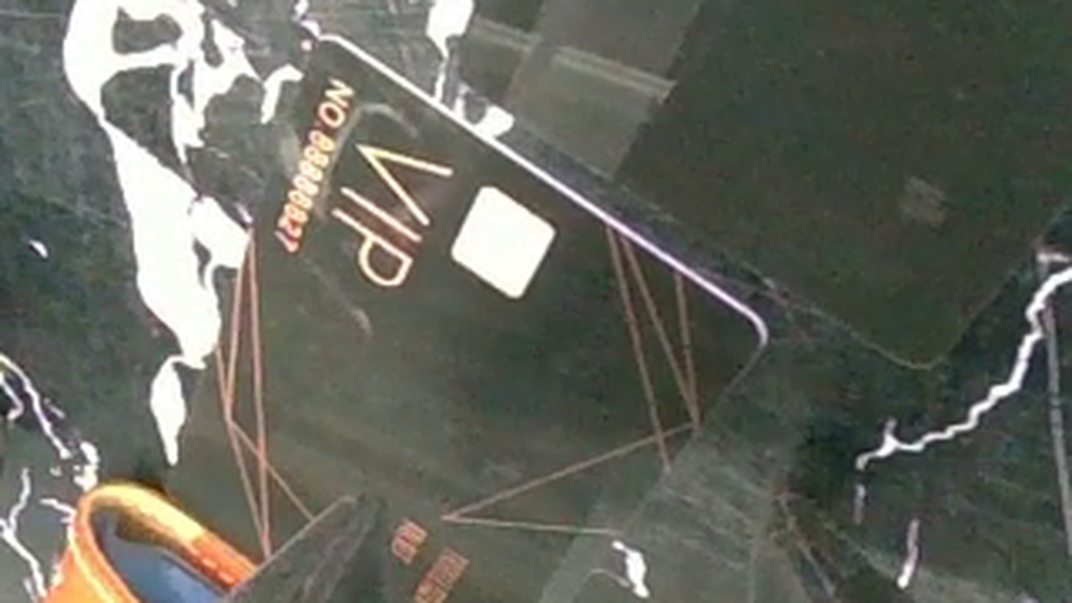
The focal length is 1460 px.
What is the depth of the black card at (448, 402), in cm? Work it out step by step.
Physical size ~ 5.3 cm
Endpoints: (241, 269), (627, 518)
Apparent size = sqrt((627 - 241)**2 + (518 - 269)**2) = 459 px
Depth = focal length * physical size / apparent size = 1460 * 5.3 / 459 = 16.9 cm
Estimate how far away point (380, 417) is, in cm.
17.4
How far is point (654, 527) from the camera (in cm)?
16.4
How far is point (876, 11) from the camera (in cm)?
11.9
